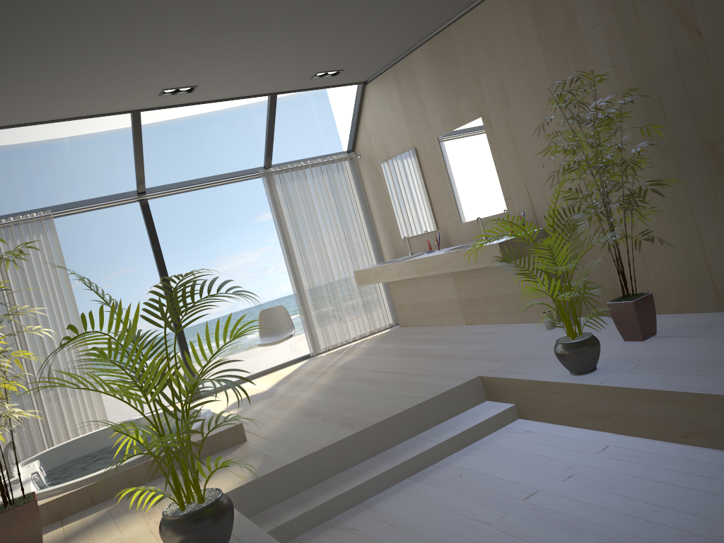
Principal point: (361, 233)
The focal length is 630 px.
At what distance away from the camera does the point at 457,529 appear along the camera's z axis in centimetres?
276

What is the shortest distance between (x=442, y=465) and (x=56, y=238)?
13.3ft

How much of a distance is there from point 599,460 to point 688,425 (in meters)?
0.44

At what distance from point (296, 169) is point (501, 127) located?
251 cm

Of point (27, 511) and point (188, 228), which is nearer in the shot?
point (27, 511)

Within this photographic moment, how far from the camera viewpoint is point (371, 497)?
132 inches

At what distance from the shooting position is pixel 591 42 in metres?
4.43

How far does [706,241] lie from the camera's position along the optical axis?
406 cm

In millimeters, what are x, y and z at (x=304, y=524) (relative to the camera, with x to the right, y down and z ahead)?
(-290, 1466, 3154)

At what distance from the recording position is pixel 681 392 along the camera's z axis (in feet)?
9.56

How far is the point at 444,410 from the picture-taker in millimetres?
3984

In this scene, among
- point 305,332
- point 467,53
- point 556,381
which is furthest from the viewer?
point 305,332

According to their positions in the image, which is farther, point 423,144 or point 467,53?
point 423,144

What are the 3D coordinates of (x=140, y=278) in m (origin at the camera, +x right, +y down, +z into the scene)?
(-5.62, 1.12, 15.86)

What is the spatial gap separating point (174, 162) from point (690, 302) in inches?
566

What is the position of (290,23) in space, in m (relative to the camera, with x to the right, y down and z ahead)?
(-0.52, -1.55, 4.60)

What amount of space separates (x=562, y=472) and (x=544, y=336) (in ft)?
5.98

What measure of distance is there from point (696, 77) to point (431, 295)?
339 cm

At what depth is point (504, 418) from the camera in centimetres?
387

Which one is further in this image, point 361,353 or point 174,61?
point 361,353

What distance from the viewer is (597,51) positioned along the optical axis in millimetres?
4406

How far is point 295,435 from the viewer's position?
3.98m

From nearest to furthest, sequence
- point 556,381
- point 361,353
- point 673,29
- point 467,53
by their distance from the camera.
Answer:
point 556,381
point 673,29
point 467,53
point 361,353
